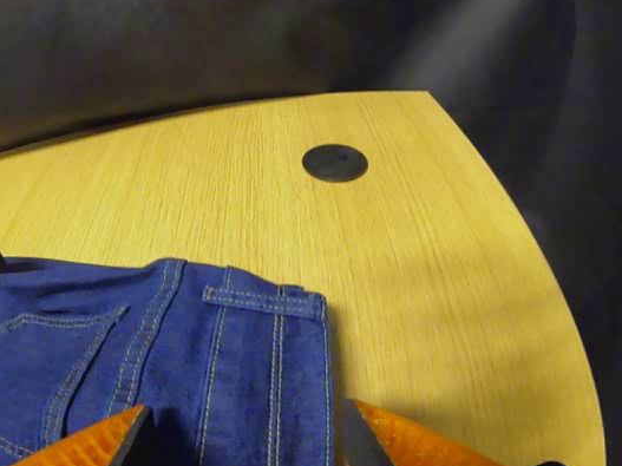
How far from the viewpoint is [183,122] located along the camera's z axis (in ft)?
1.170

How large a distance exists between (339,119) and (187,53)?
0.164 metres

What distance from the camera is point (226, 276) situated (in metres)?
0.203

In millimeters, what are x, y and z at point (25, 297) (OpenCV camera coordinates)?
(-170, 43, 179)

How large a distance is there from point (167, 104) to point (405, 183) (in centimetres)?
26.0

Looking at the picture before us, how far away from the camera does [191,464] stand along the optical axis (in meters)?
0.125

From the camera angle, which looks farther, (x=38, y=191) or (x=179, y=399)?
(x=38, y=191)

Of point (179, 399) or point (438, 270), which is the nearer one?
point (179, 399)

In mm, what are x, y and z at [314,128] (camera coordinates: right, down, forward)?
(6, -109, 338)

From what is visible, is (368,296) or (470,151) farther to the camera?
(470,151)

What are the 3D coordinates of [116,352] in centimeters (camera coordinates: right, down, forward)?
(-9.6, 6.8, 16.3)

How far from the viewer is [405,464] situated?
91 millimetres

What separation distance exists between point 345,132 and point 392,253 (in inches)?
5.95

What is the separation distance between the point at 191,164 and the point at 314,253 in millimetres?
149

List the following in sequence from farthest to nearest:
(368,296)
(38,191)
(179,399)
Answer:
(38,191), (368,296), (179,399)

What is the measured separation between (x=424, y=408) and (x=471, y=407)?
27mm

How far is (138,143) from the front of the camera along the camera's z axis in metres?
0.338

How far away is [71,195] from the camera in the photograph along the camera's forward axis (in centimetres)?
29.6

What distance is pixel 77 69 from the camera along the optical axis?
297 mm

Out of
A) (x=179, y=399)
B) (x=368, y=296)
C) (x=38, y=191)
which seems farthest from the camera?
(x=38, y=191)

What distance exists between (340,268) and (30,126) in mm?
394

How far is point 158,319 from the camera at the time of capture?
17.6cm

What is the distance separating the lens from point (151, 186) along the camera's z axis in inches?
11.57
